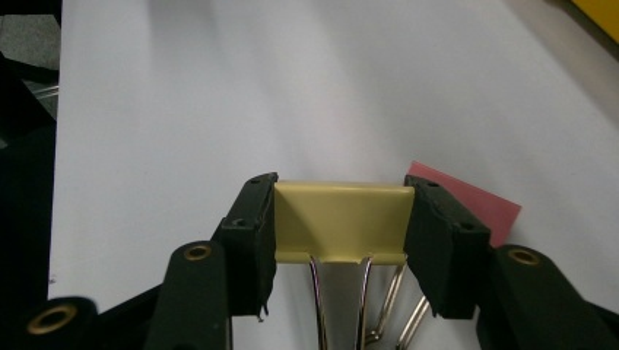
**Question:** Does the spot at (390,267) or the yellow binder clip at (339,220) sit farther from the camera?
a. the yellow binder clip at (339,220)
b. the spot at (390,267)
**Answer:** b

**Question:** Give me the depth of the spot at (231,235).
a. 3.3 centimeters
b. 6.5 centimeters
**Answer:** b

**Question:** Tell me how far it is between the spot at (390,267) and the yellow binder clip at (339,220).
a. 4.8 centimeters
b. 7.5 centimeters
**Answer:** a

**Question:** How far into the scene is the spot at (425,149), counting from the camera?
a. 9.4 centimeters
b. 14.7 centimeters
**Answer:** b

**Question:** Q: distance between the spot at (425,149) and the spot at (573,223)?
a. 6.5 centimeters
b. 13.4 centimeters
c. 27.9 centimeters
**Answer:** a

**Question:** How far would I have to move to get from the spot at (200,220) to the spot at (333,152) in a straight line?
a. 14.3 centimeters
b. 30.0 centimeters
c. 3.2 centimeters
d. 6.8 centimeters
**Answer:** d

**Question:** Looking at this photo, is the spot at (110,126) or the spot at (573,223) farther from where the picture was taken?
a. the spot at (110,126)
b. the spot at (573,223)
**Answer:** a

